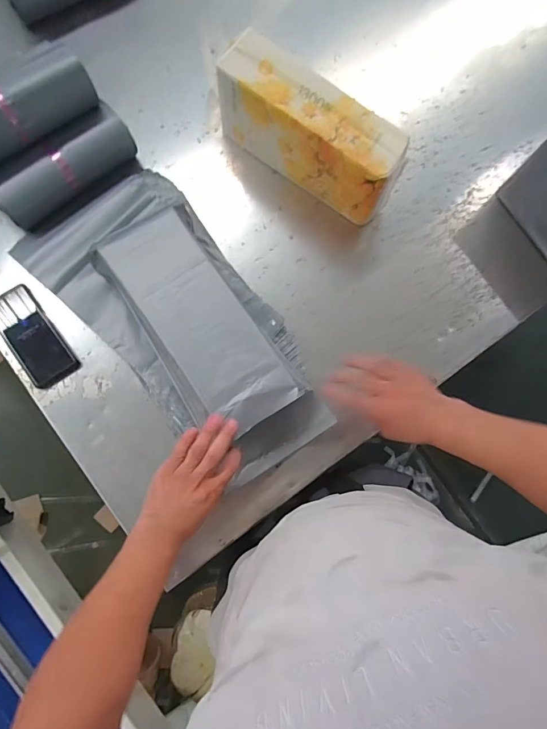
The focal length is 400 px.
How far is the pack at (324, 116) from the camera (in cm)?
66.8
